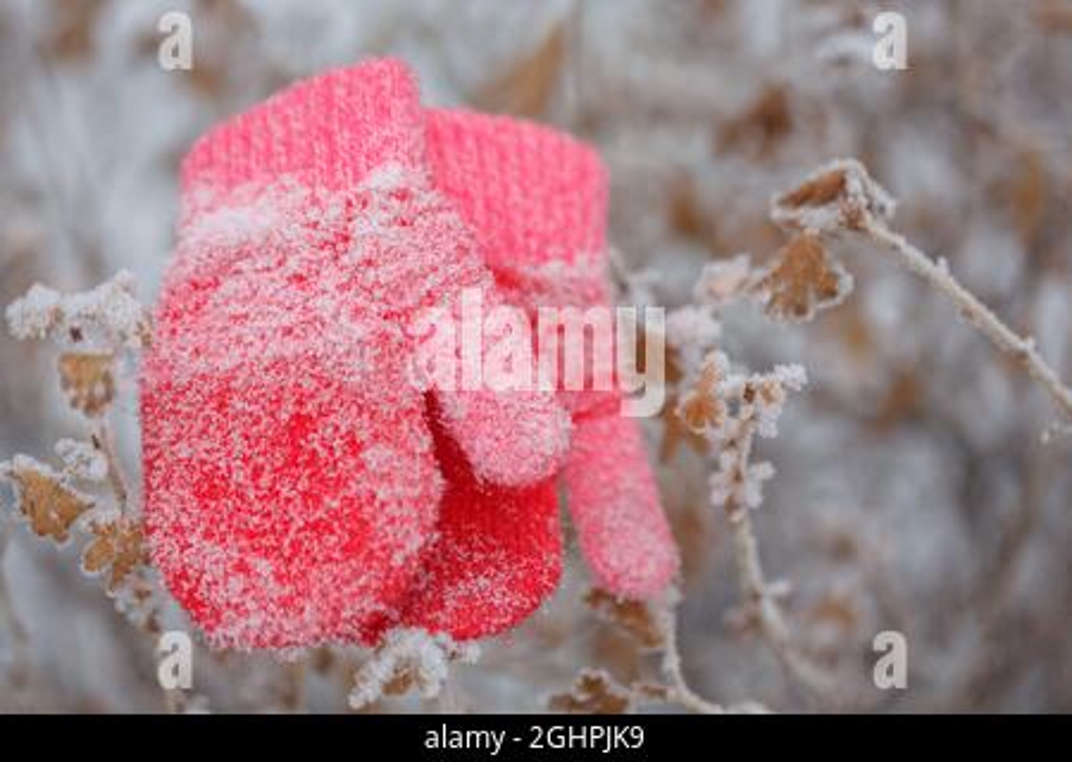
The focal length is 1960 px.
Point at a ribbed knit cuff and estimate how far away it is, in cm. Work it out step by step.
Pixel: (315, 132)
Opposite edges: (182, 170), (418, 103)
Size in the image = sqrt((418 - 182)^2 + (170 - 103)^2) = 245 px
Actual size ≈ 6.2 cm
Depth = focal length * actual size / size in the image = 1960 * 6.2 / 245 = 49.6 cm
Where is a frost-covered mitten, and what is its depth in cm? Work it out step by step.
Pixel: (313, 367)
Opposite edges: (289, 644), (337, 72)
Size in the image = sqrt((337 - 289)^2 + (644 - 72)^2) = 574 px
Actual size ≈ 13.8 cm
Depth = focal length * actual size / size in the image = 1960 * 13.8 / 574 = 47.1 cm
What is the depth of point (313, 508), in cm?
45.9
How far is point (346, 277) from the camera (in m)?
0.47
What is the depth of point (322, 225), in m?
0.48
